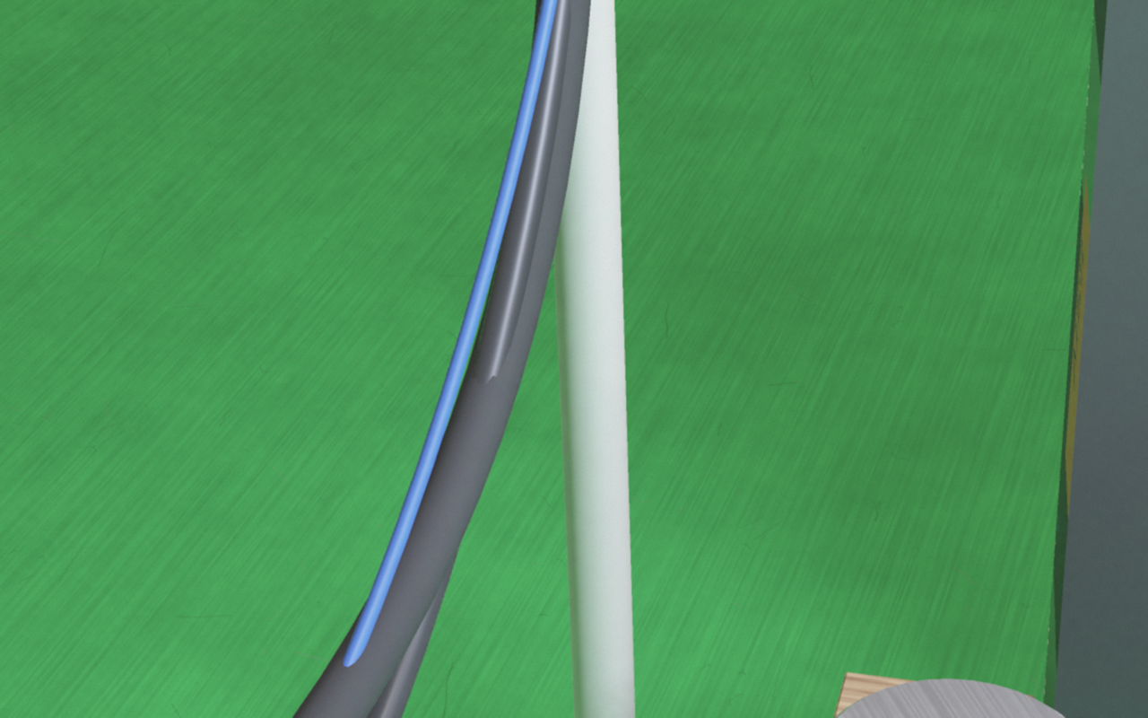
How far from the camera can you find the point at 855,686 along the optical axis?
2.438 feet

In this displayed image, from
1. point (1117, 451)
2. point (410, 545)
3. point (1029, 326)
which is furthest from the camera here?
point (1029, 326)

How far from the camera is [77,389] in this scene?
1009 mm

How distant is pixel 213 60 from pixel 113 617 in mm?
500

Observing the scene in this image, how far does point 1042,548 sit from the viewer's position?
0.885 metres

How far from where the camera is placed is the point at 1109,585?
0.696 metres

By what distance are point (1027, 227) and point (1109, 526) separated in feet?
1.421

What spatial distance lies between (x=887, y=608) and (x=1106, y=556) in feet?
0.568

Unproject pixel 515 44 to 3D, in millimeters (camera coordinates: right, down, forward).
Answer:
(-31, -165, 1308)

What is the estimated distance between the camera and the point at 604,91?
2.002 ft

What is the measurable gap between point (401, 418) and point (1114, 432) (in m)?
0.375

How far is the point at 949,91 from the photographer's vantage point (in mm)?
1234

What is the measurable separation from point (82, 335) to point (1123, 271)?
1.747 feet

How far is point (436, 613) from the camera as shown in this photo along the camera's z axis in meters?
0.563

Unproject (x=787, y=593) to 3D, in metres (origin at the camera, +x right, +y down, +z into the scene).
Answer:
(0.074, 0.082, 0.867)

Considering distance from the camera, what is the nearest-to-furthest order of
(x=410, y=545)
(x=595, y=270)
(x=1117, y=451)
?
(x=410, y=545)
(x=595, y=270)
(x=1117, y=451)

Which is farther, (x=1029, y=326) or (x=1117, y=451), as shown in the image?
(x=1029, y=326)

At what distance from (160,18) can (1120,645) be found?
80.1 centimetres

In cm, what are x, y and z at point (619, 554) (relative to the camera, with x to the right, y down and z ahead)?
(1.2, 5.3, 67.8)

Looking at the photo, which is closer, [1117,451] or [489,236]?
[489,236]

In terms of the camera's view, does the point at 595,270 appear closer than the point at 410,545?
No

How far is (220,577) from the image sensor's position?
88.8 centimetres

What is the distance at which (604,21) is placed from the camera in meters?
0.602
